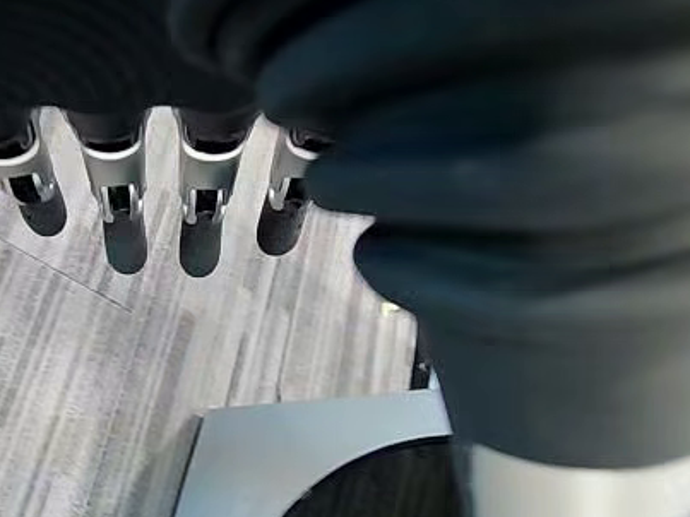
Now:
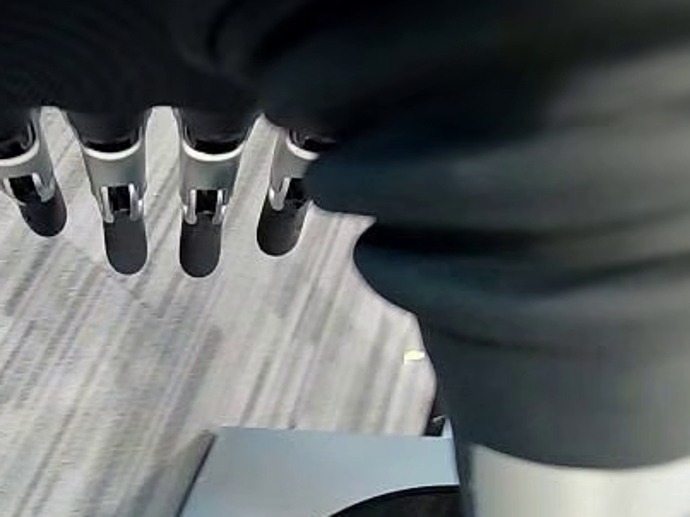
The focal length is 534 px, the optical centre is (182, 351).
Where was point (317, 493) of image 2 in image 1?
[303, 463]
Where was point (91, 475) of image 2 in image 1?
[84, 479]
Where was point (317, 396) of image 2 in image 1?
[299, 365]
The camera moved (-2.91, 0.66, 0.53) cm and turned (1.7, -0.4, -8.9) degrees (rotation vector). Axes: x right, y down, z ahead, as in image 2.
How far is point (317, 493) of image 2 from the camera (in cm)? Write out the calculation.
Match in image 1: (303, 463)
Lens distortion: small
Corrected for the turn = (303, 463) rotated by (-1.7, 0.4, 8.9) degrees = (288, 498)
Parallax in x = 288 - 317 = -29 px
Pixels from centre = 288 - 182 = 106 px
Depth = (focal length · move right - pixels from centre · move ahead) / parallax = (534 · (-2.91) - 106 · 0.53) / (-29) = (-1553.94 - 56.18) / (-29) = -1610.12 / (-29) = 55.5 cm
